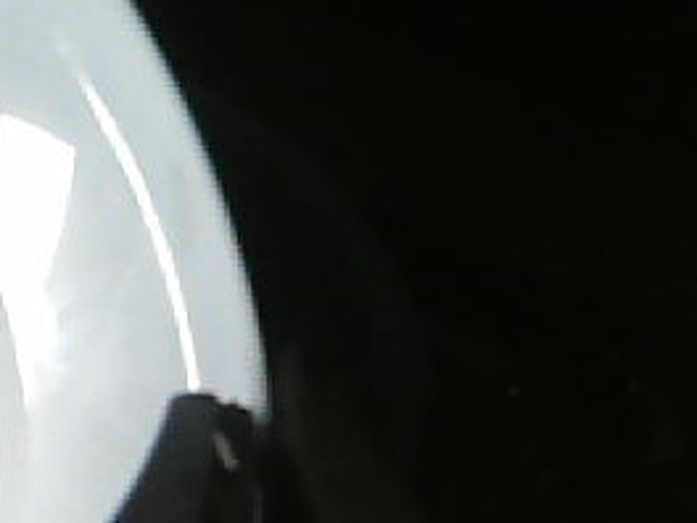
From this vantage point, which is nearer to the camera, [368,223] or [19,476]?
[19,476]

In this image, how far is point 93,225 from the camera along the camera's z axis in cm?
13.2

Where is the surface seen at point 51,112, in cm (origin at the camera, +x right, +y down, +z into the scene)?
(-3.1, -1.5, 13.2)

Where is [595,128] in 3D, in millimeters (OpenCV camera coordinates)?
(36, -20, 195)

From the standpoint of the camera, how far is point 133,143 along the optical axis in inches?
5.05

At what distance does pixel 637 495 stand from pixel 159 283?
0.09m

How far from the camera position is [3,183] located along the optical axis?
0.14 metres

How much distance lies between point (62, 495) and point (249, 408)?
0.125 feet

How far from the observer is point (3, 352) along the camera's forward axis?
139 mm

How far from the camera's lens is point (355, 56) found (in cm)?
20.0

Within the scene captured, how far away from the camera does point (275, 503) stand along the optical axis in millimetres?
100

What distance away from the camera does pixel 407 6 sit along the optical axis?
20.0 centimetres

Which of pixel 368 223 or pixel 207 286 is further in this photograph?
pixel 368 223

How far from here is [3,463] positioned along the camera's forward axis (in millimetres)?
140

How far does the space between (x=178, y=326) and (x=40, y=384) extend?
0.02 meters

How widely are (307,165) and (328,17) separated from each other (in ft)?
0.08

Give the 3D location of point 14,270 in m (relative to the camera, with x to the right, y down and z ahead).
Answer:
(-0.036, 0.001, 0.138)

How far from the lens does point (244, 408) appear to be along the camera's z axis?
0.357 feet

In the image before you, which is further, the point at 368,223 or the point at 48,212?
the point at 368,223

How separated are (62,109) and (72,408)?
0.03 meters
